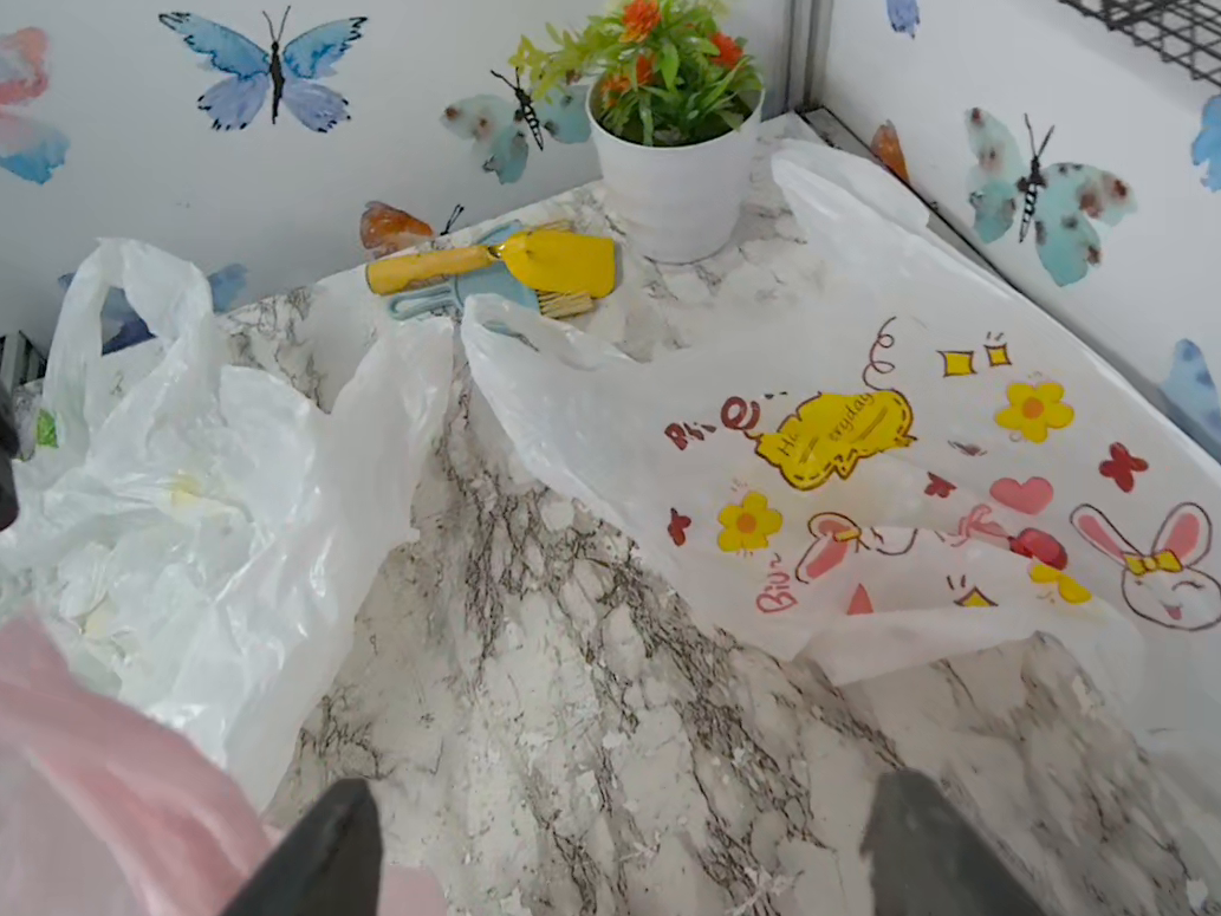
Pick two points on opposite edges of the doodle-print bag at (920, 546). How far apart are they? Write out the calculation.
Actual span ≈ 24.1 cm
Edge pixels: (819, 667), (1089, 346)
Span in pixels = √((1089 - 819)² + (667 - 346)²) = 419 px
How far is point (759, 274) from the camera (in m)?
0.619
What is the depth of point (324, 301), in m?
0.651
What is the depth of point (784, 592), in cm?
39.8
